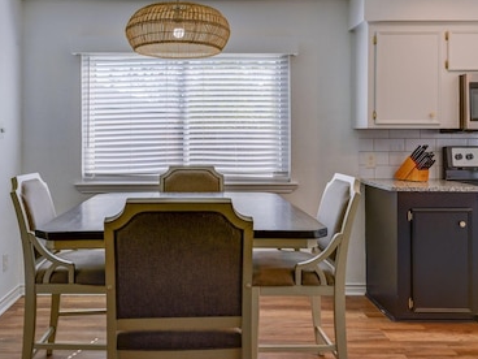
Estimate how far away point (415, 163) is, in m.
3.617
